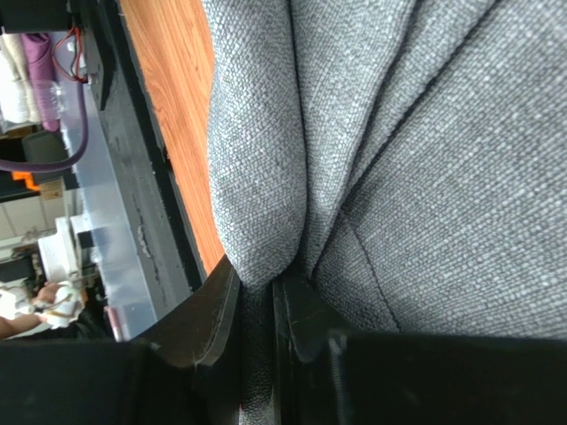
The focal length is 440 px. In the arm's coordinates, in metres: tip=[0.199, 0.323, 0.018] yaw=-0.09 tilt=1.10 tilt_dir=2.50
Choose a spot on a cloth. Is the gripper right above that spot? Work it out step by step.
Cloth: at (458, 109)
Going straight down, the gripper lands at: (284, 251)
Gap right in the image ≈ 0.061 m
Gap up in the image ≈ 0.059 m
Image right, in the arm's axes = (cos(yaw), sin(yaw)) = (cos(-0.09), sin(-0.09)) = (0.996, -0.090)
Image up, in the arm's axes = (-sin(yaw), cos(yaw)) = (0.090, 0.996)
Move = gap right × image right + gap up × image up = 0.061 × (0.996, -0.090) + 0.059 × (0.090, 0.996) = (0.066, 0.053) m
Goal = tip + move = (0.199, 0.323) + (0.066, 0.053) = (0.265, 0.376) m
Length of the move = √(0.066² + 0.053²) = 0.085 m
Lined up (within 0.02 m)? 0.085 ≥ 0.02, so no
